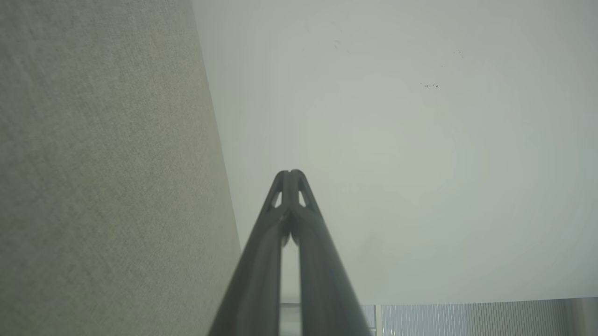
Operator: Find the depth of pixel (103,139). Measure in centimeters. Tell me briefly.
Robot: In this image, the depth of pixel (103,139) is roughly 16.1 cm.
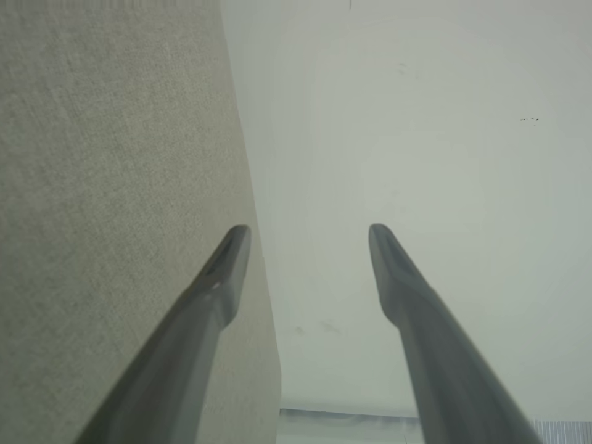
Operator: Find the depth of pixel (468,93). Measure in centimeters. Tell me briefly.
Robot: In this image, the depth of pixel (468,93) is roughly 52.6 cm.
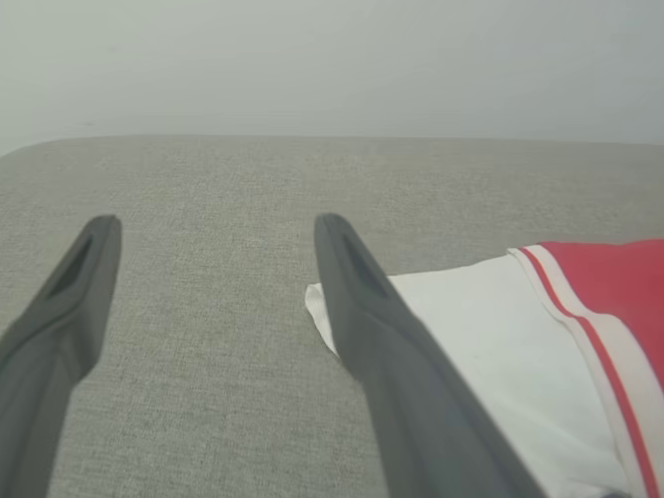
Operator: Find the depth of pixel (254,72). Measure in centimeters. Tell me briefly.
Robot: In this image, the depth of pixel (254,72) is roughly 61.6 cm.
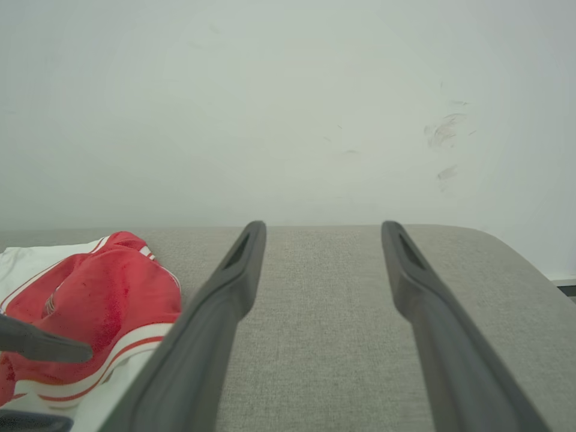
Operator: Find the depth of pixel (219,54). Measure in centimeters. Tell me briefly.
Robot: In this image, the depth of pixel (219,54) is roughly 52.0 cm.
